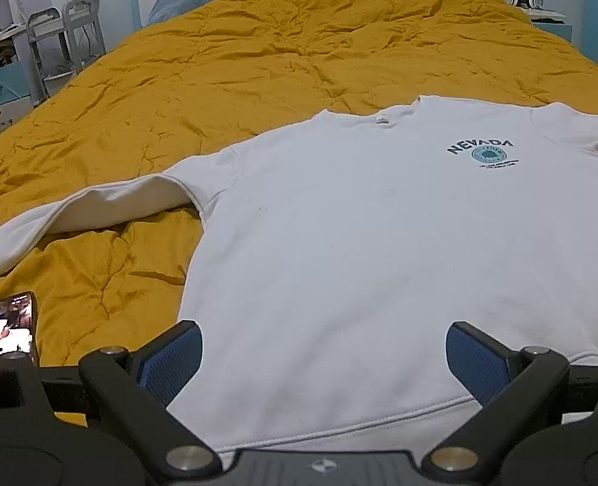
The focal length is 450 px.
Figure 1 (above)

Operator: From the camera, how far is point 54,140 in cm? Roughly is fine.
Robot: 81 cm
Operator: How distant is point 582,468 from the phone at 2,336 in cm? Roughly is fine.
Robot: 42 cm
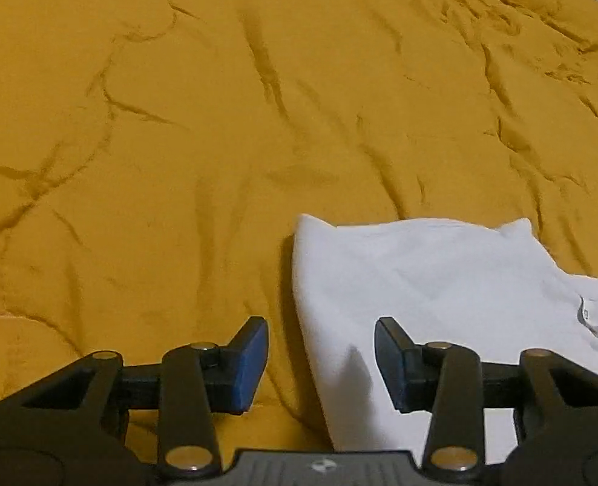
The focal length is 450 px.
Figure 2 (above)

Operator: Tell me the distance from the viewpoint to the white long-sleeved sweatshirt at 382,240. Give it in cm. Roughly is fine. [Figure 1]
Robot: 38 cm
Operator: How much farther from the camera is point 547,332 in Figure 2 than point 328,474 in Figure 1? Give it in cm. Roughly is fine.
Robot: 21 cm
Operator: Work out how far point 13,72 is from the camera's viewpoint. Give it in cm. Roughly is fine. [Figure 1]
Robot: 168 cm
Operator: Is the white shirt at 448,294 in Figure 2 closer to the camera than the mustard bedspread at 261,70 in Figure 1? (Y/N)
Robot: Y
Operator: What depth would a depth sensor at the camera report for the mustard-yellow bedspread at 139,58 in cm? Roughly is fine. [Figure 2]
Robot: 23 cm
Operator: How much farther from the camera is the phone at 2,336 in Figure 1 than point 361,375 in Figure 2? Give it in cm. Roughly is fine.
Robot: 16 cm
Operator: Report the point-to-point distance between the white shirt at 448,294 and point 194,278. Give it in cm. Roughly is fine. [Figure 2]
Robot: 14 cm
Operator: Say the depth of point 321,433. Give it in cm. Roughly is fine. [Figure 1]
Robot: 24 cm
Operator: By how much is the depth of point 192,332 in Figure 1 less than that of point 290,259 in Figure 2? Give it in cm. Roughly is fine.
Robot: 8 cm
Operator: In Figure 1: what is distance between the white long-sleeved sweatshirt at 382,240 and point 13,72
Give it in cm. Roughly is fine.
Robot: 206 cm
